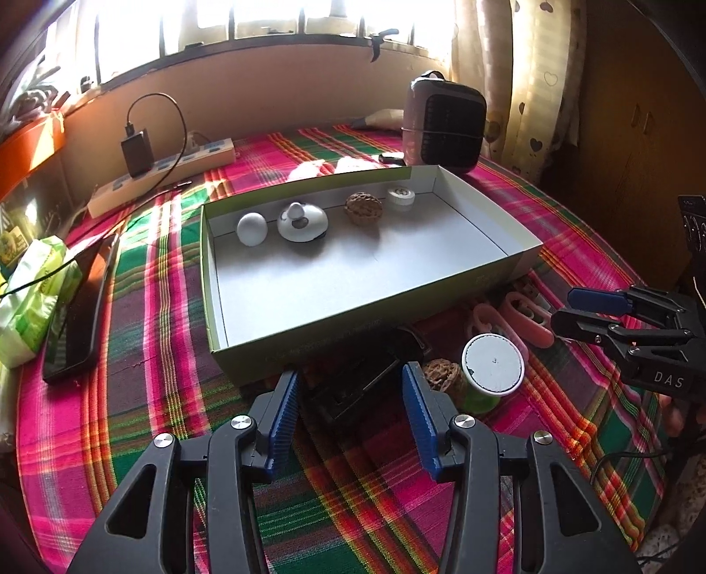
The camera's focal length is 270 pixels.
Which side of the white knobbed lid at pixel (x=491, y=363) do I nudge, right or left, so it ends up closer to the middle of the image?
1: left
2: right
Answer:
2
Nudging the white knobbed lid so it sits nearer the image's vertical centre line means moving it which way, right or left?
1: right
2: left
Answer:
2
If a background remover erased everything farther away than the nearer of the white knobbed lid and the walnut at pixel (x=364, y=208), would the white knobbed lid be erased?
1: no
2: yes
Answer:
1
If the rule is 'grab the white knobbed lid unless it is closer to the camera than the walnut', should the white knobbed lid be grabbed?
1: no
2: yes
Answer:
1
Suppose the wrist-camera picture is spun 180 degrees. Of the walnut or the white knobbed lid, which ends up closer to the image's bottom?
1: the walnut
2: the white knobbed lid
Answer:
1
